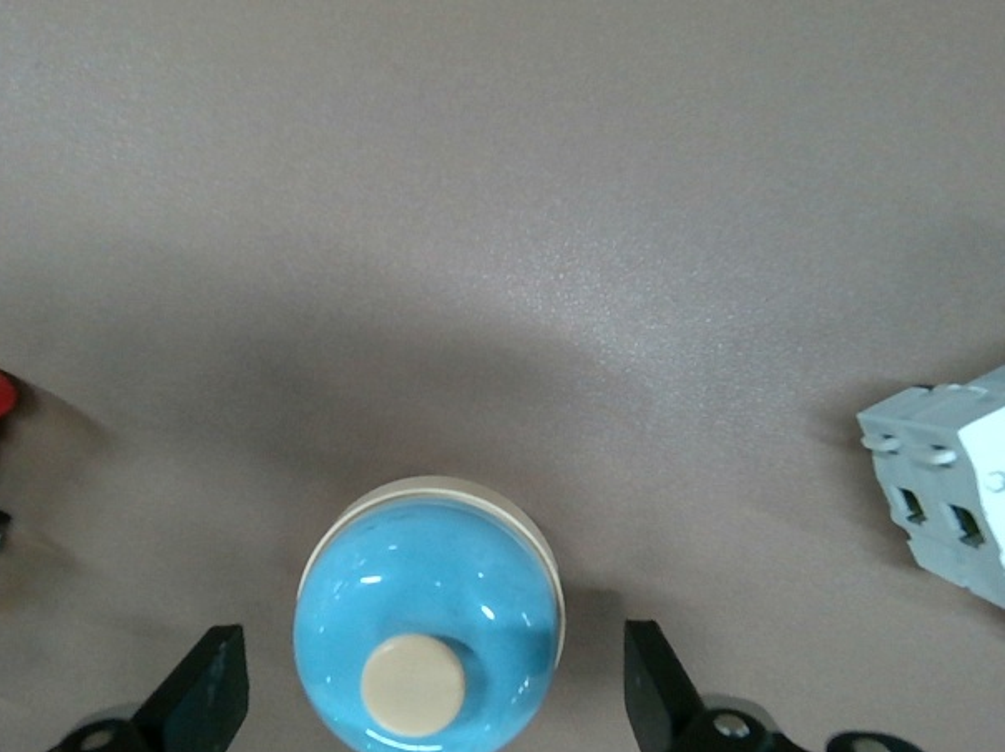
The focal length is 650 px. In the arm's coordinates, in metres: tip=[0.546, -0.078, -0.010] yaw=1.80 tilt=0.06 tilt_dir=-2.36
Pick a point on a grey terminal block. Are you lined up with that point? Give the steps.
Grey terminal block: pixel (947, 482)
Where the gripper would land: (434, 634)
Offset right in the picture ≈ 0.106 m
Offset up in the picture ≈ 0.045 m
Picture right, in the arm's axes = (cos(yaw), sin(yaw)) = (cos(1.80), sin(1.80)) = (-0.227, 0.974)
Picture up, in the arm's axes = (-sin(yaw), cos(yaw)) = (-0.974, -0.227)
Move = offset right · picture right + offset up · picture up = 0.106 · (-0.227, 0.974) + 0.045 · (-0.974, -0.227) = (-0.068, 0.093) m
Target = tip + move = (0.546, -0.078) + (-0.068, 0.093) = (0.478, 0.015) m
Distance to move = √((-0.068)² + 0.093²) = 0.115 m
Lined up (within 0.02 m)? 0.115 ≥ 0.02, so no
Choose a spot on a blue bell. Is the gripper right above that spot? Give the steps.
Blue bell: pixel (427, 649)
Where the gripper would land: (434, 634)
Offset right in the picture ≈ 0.003 m
Offset up in the picture ≈ 0.016 m (measured in the arm's xy plane; from this camera angle, the point appears below the landing spot)
Picture right, in the arm's axes = (cos(yaw), sin(yaw)) = (cos(1.80), sin(1.80)) = (-0.227, 0.974)
Picture up, in the arm's axes = (-sin(yaw), cos(yaw)) = (-0.974, -0.227)
Move = offset right · picture right + offset up · picture up = 0.003 · (-0.227, 0.974) + 0.016 · (-0.974, -0.227) = (-0.016, -0.001) m
Target = tip + move = (0.546, -0.078) + (-0.016, -0.001) = (0.530, -0.079) m
Distance to move = √((-0.016)² + (-0.001)²) = 0.016 m
Lined up (within 0.02 m)? 0.016 < 0.02, so yes
